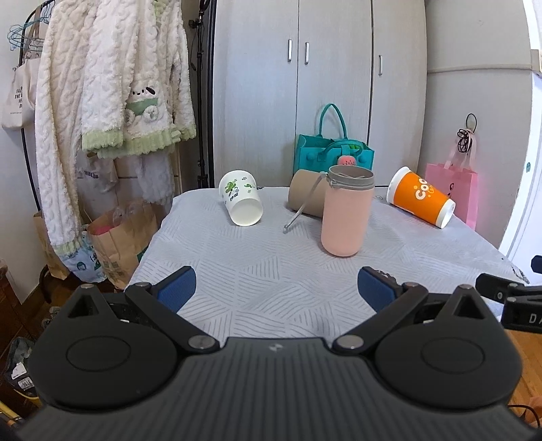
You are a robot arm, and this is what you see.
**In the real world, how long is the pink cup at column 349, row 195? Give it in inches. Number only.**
4.7

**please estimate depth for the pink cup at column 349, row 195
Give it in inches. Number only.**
11.2

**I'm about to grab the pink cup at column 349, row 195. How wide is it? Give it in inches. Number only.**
2.3

